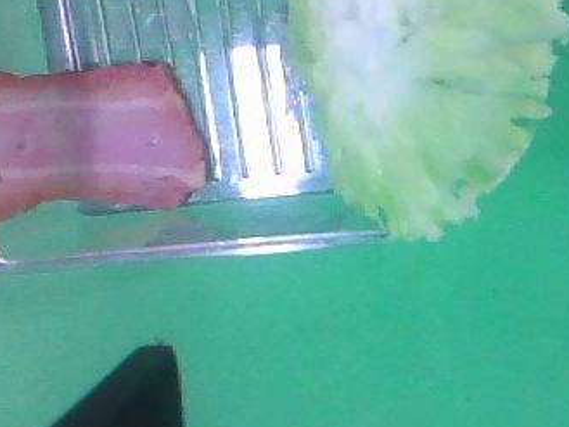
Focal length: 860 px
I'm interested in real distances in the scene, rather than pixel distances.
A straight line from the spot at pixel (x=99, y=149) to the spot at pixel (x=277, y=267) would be 7cm long.
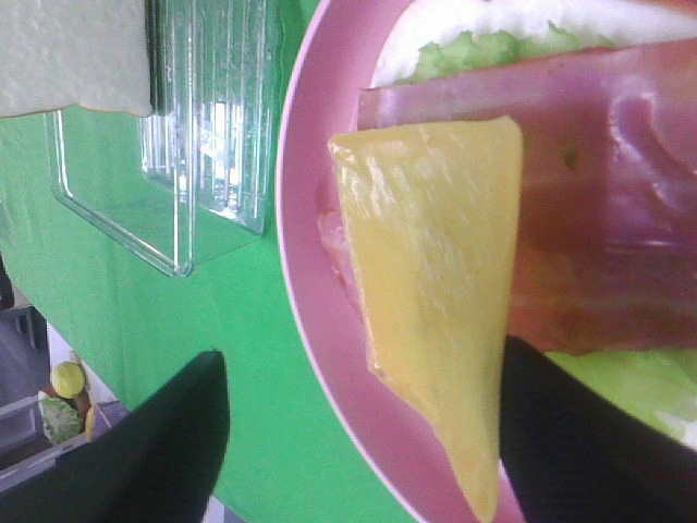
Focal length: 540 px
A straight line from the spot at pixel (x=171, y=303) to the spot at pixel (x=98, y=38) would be 16cm long.
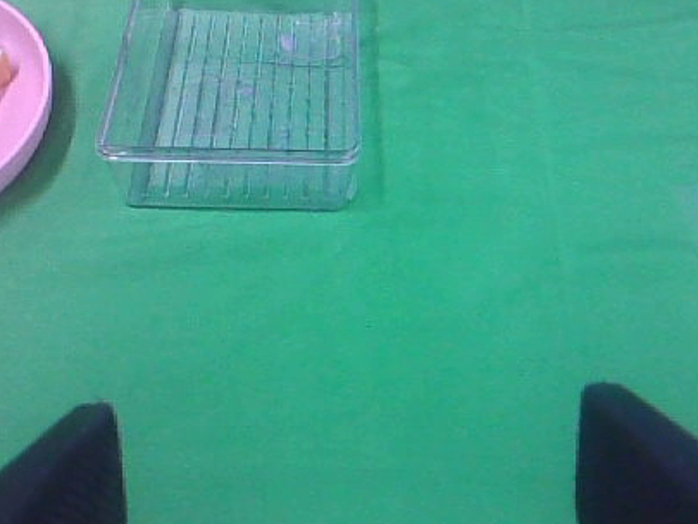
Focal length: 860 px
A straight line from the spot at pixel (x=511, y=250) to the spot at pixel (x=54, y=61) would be 30cm long.
